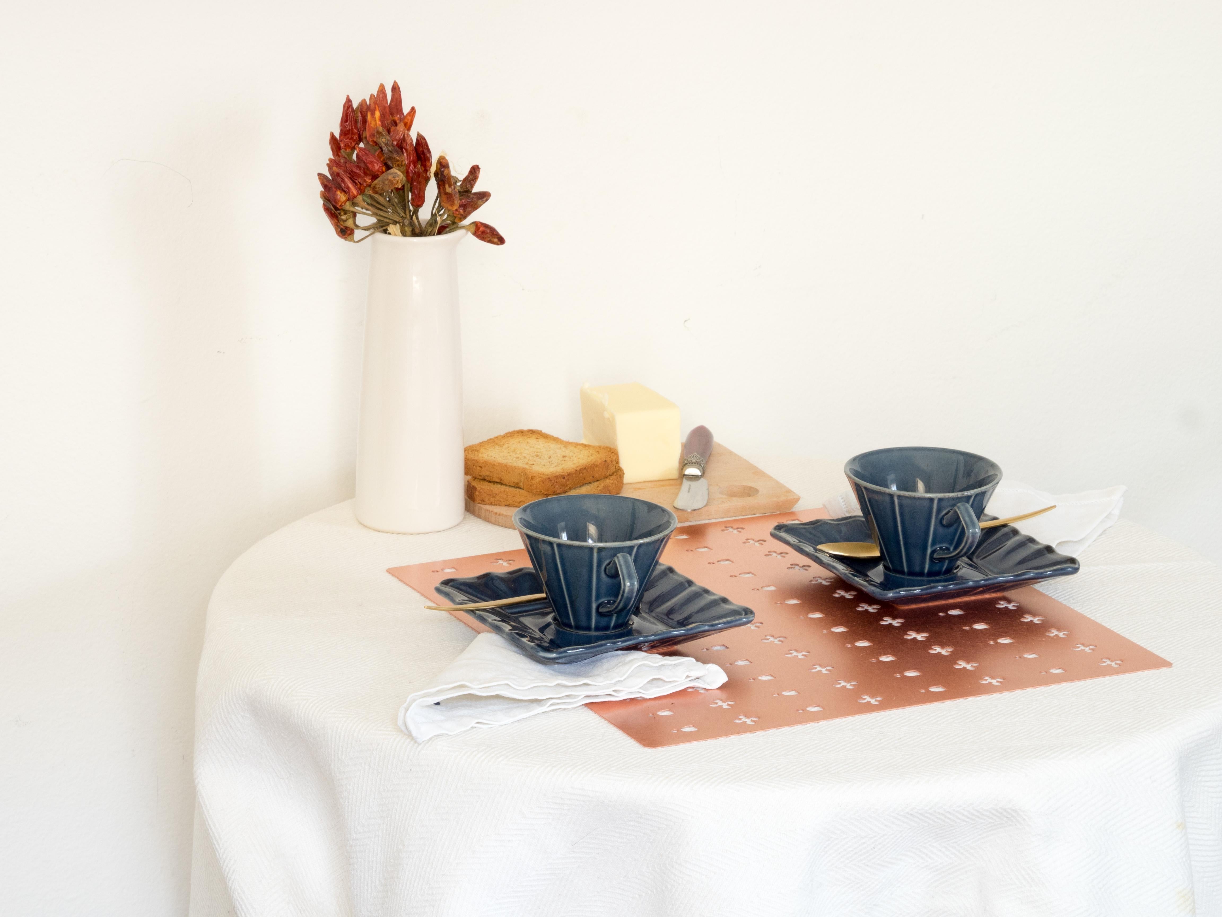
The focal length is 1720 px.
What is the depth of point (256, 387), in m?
1.199
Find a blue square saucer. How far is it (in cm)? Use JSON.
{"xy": [560, 644], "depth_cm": 86.6}
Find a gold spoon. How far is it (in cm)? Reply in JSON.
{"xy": [874, 549], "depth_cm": 98.5}
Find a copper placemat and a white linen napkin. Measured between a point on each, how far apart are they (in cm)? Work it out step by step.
Copper placemat: pixel (835, 638), depth ≈ 91.1 cm
White linen napkin: pixel (540, 685), depth ≈ 83.0 cm
Difference in the image plane ≈ 15.3 cm
Depth difference = 91.1 - 83.0 = 8.1 cm
Distance = √(difference in the image plane² + depth difference²) = √(15.3² + 8.1²) = 17.3 cm
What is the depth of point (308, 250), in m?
1.188
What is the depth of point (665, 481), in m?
1.185
